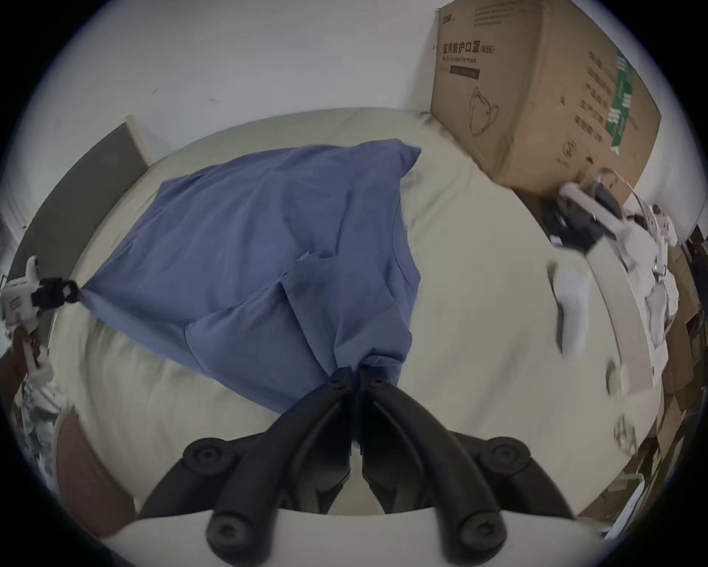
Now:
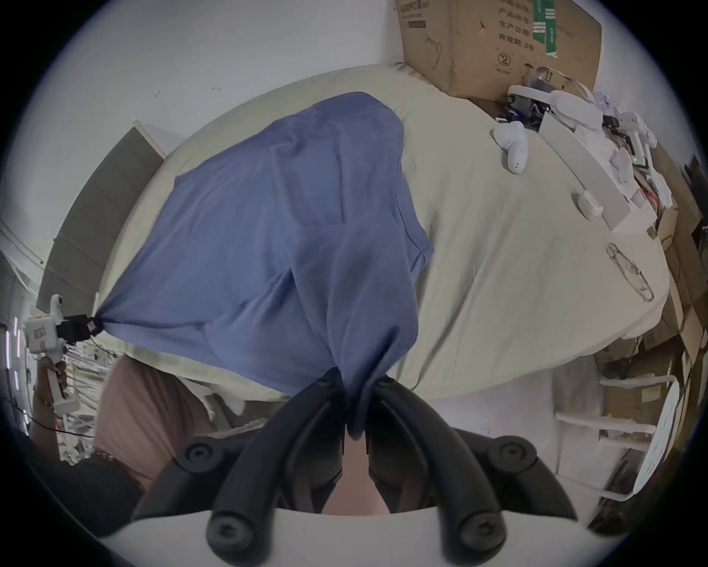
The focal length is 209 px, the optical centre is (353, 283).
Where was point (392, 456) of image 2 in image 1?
on the gripper
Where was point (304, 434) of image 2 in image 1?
on the gripper
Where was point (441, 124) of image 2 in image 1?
[493, 249]
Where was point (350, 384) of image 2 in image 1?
on the gripper
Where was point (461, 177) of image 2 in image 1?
[510, 387]
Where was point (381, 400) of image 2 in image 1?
on the gripper
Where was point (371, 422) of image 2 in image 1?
on the gripper
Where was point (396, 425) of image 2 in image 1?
on the gripper
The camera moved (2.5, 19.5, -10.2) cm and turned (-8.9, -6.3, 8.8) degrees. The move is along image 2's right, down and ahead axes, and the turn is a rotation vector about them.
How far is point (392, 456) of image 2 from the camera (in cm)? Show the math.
Match in image 1: it moves with the camera, so can't triangulate
Estimated depth ≈ 6.2 cm
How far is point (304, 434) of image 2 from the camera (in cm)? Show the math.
Match in image 1: it moves with the camera, so can't triangulate
Estimated depth ≈ 5.7 cm
